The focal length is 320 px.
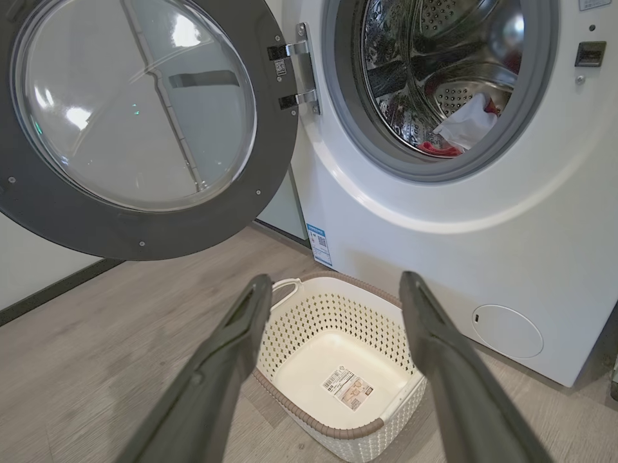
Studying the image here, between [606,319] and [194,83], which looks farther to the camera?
[194,83]

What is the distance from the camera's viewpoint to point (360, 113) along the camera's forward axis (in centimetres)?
53.4

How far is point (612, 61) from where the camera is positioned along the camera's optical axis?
249 mm

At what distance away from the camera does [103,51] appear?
39.1 cm

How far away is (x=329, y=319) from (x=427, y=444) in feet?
0.896

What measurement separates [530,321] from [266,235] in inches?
31.36

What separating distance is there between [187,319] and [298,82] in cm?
61.1

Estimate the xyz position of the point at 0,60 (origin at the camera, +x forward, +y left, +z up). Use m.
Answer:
(0.346, 0.339, 0.188)

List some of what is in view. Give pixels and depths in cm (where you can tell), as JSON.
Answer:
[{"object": "cream basket", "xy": [340, 361], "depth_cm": 58.9}, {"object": "washing machine door", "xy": [109, 121], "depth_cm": 42.6}, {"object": "metal drum", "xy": [436, 71]}]

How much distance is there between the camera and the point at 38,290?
98.4 centimetres

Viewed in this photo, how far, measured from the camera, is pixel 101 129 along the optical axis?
1.387ft

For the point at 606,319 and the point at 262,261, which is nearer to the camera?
the point at 606,319

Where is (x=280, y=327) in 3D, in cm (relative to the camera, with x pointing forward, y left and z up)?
(59.4, 5.1, -18.2)

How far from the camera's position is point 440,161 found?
1.488ft

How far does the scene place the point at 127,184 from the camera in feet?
1.519

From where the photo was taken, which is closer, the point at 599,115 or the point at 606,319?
the point at 599,115

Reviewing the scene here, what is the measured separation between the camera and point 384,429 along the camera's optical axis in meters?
0.340

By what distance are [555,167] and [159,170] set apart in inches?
20.61
